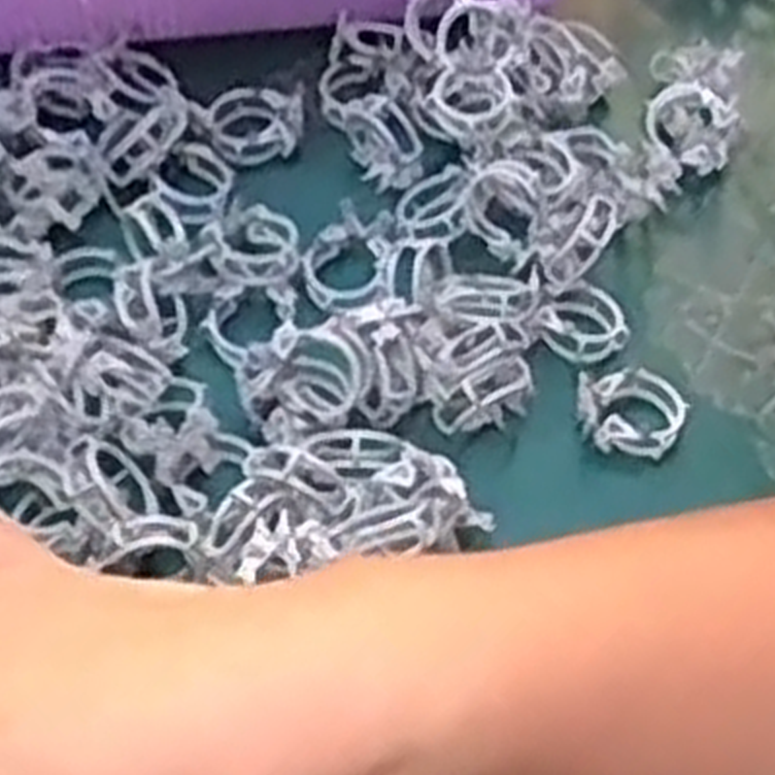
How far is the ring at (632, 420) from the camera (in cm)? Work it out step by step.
Opposite edges: (576, 414), (688, 414)
Physical size ≈ 3.1 cm
Size in pixels = 688 - 576 = 112 px
Focal length ≈ 1400 px
Distance = focal length · physical size / size in pixels = 1400 · 3.1 / 112 = 38.8 cm
